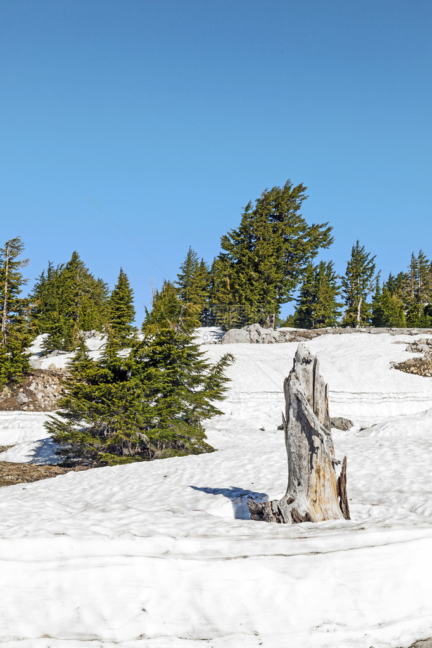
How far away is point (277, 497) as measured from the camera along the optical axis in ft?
29.5

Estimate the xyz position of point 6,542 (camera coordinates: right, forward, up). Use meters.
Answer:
(-2.43, 5.07, -2.53)

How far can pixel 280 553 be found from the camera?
5.25 meters

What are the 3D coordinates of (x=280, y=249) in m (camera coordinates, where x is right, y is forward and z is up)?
(6.64, 44.78, 7.64)

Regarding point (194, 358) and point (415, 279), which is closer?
point (194, 358)

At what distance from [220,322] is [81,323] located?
13020 millimetres

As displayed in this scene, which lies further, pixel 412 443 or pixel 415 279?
pixel 415 279

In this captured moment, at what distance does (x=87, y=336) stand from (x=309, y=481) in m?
39.7

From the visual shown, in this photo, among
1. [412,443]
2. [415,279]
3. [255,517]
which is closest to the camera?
[255,517]

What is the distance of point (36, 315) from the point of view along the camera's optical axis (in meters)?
51.9

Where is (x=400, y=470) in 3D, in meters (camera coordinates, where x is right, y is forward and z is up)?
(4.64, 11.01, -3.68)

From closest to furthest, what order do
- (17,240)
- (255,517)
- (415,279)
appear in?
(255,517), (17,240), (415,279)

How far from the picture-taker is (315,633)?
4406 millimetres

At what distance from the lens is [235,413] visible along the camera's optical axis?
22734 millimetres

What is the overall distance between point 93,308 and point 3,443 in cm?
1567

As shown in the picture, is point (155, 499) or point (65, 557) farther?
point (155, 499)

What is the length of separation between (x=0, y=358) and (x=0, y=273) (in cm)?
631

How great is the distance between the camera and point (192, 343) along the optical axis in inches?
631

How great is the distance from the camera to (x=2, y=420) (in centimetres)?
2191

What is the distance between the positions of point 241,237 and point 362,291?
16.7 m

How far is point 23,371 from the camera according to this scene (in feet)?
90.7

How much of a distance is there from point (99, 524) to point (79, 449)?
32.0 feet

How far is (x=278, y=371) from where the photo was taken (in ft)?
92.1
